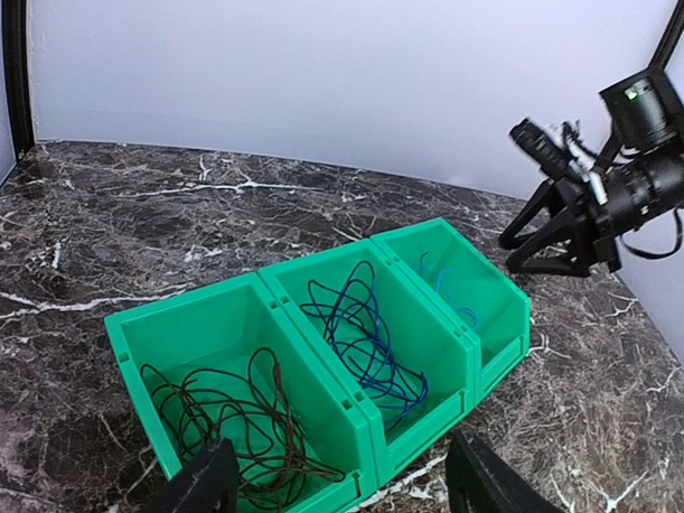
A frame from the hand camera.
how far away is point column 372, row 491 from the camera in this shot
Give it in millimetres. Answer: The camera is 231 millimetres from point column 372, row 491.
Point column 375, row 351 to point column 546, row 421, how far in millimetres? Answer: 214 millimetres or so.
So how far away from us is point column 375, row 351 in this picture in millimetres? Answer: That's 353 millimetres.
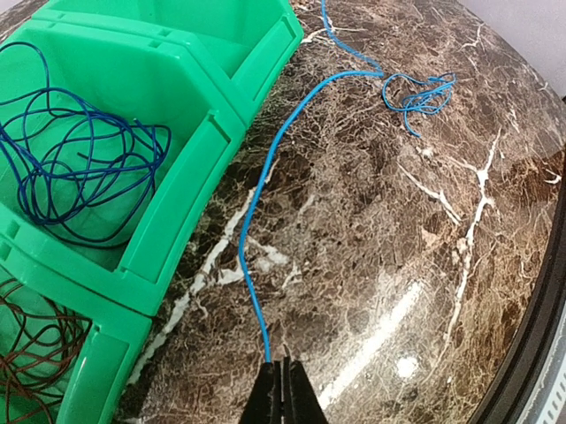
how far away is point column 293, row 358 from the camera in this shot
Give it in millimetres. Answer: The camera is 163 millimetres from point column 293, row 358.
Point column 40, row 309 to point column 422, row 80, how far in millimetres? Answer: 386 millimetres or so.
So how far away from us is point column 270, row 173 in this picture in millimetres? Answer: That's 205 millimetres.
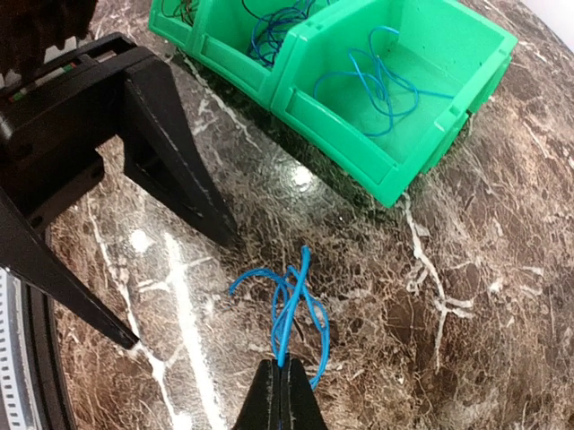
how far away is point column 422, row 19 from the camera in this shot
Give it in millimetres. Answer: The camera is 225 millimetres from point column 422, row 19.
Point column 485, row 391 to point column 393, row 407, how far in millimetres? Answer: 72 millimetres or so.
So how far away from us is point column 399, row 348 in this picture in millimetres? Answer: That's 187 millimetres.
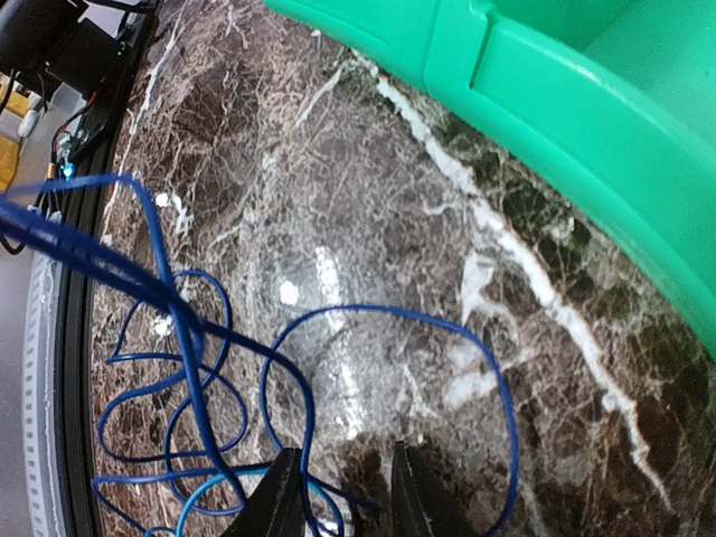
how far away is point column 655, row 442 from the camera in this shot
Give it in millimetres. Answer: The camera is 70 millimetres from point column 655, row 442.
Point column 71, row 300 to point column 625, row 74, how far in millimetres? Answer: 313 millimetres or so.
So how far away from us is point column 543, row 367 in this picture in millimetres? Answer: That's 90 millimetres.
